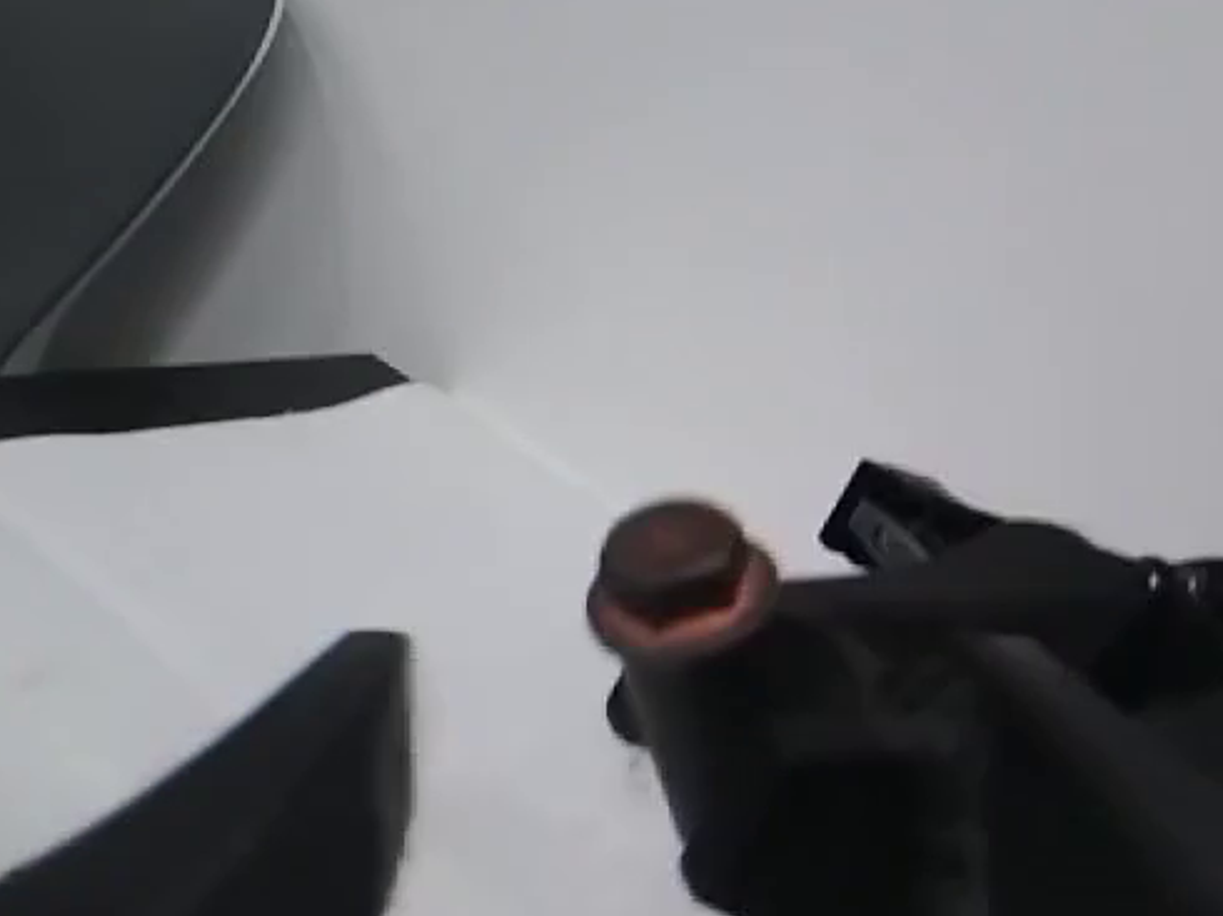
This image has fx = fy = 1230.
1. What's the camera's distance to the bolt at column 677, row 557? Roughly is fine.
It's about 13 centimetres away.
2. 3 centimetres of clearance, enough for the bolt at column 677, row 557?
Yes
